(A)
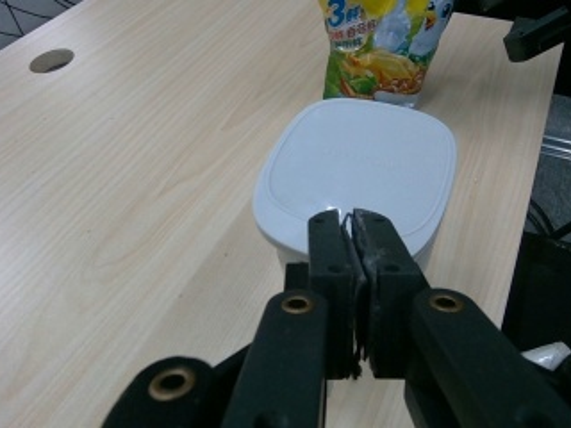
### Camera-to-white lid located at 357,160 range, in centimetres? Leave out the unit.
15.8

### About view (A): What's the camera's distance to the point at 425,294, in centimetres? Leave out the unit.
7.3

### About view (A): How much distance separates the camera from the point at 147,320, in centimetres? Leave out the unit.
25.3

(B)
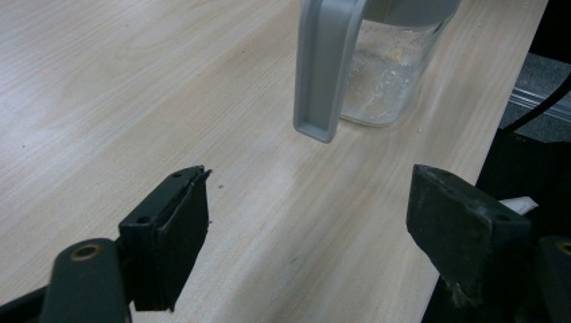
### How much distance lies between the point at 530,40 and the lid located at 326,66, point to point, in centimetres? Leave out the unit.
21.8

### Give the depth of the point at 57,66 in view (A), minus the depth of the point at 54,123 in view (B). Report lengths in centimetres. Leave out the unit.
26.7

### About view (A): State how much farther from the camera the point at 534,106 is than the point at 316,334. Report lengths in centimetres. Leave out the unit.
26.8

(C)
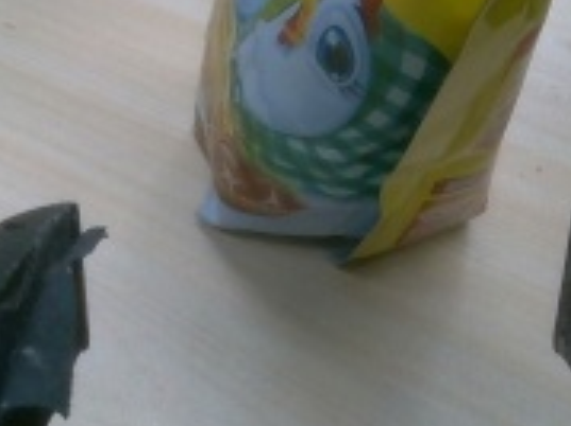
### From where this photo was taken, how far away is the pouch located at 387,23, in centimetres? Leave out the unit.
10.4

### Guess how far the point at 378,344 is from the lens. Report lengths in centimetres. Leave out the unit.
16.9

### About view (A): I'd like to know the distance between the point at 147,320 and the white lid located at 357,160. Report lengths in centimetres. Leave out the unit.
17.5

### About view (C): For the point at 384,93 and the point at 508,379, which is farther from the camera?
point at 508,379

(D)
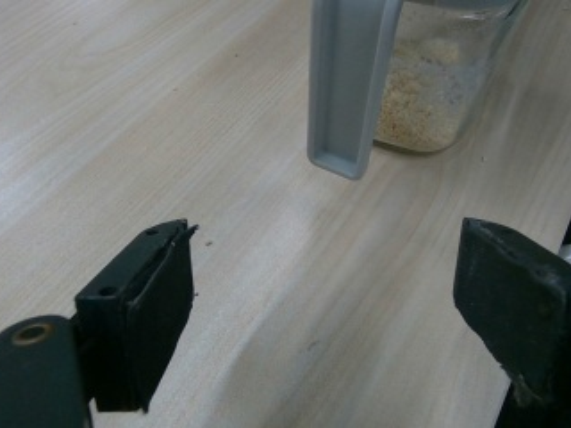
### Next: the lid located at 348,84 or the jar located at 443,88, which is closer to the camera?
lid

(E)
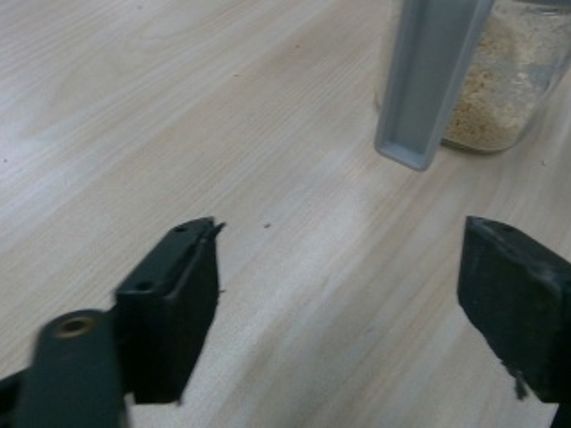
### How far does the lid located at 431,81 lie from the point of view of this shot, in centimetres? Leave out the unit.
11.6

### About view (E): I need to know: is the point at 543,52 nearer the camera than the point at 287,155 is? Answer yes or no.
yes

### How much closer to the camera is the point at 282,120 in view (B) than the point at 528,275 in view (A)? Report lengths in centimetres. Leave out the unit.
17.9

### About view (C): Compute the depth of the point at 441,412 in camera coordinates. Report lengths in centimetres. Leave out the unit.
16.0

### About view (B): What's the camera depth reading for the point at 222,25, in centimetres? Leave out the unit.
24.8

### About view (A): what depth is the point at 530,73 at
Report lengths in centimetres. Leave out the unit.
36.0

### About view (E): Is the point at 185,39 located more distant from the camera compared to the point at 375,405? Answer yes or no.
yes

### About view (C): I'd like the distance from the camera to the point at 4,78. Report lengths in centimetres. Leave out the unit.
22.3

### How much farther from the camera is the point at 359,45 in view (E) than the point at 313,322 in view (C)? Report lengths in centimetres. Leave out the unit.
4.5

